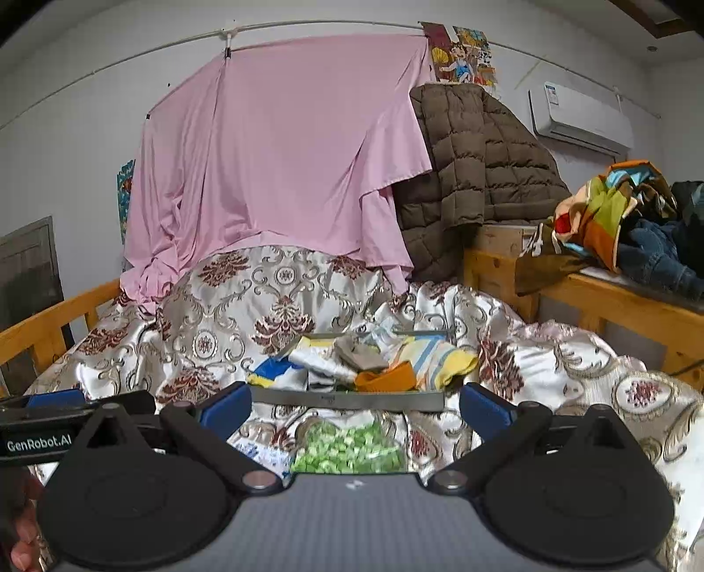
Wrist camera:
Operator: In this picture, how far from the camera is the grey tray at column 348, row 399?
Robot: It's roughly 491 mm from the lens.
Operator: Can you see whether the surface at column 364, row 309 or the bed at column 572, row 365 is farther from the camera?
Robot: The surface at column 364, row 309 is further away.
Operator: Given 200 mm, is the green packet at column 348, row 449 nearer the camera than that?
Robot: no
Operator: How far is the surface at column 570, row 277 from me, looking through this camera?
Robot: Somewhere near 483 mm.
